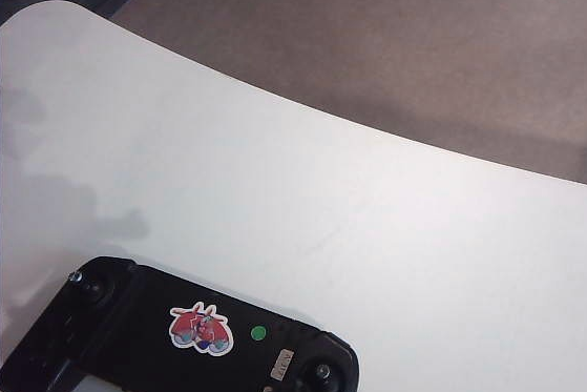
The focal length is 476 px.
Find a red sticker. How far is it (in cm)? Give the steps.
Pixel: (200, 328)
Edge pixels: (172, 320), (232, 335)
Span in pixels = sqrt((232 - 172)^2 + (335 - 320)^2) = 62 px
Physical span: about 4.3 cm
Distance from the camera = focal length * physical span / span in pixels = 476 * 4.3 / 62 = 33.0 cm
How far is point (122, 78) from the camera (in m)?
0.476
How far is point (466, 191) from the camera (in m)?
0.396
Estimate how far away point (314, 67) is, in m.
1.511
